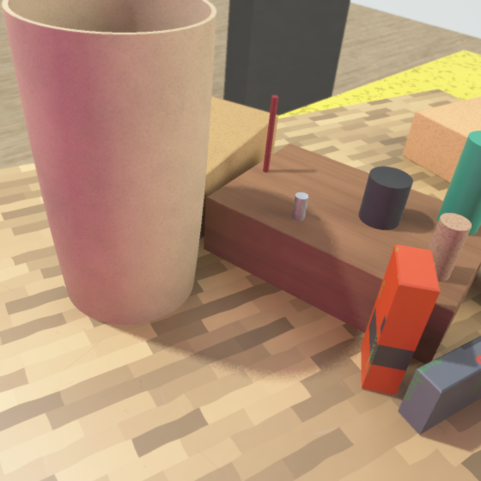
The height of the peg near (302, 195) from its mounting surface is 0.016 metres.
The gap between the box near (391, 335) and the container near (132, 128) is 0.102 metres.
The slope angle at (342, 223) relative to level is 0 deg.
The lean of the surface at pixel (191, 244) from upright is 4 deg.
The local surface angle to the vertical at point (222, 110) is 90 deg.
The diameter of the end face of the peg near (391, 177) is 0.026 metres.
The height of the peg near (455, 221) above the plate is 0.034 metres.
